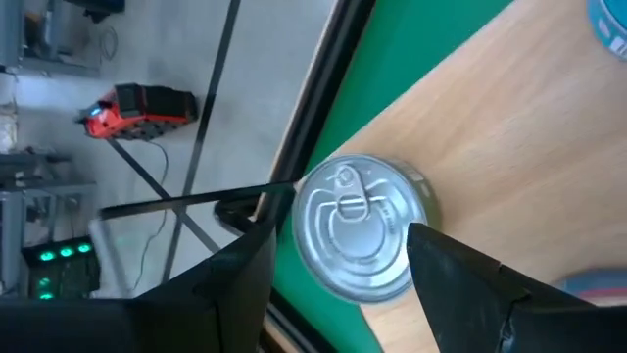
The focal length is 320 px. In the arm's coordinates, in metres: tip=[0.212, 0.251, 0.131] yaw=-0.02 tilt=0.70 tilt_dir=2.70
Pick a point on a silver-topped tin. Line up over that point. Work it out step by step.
Silver-topped tin: pixel (358, 240)
Where the gripper would land: (417, 206)
Gap right in the image ≈ -0.036 m
Gap up in the image ≈ -0.024 m
Image right, in the arm's axes = (cos(yaw), sin(yaw)) = (cos(-0.02), sin(-0.02)) = (1.000, -0.020)
Image up, in the arm's axes = (-sin(yaw), cos(yaw)) = (0.020, 1.000)
Move = gap right · image right + gap up · image up = -0.036 · (1.000, -0.020) + (-0.024) · (0.020, 1.000) = (-0.036, -0.023) m
New position = tip + move = (0.212, 0.251) + (-0.036, -0.023) = (0.176, 0.228) m
Length of the move = √((-0.036)² + (-0.023)²) = 0.043 m
Already lined up (within 0.02 m)? 0.043 ≥ 0.02, so no
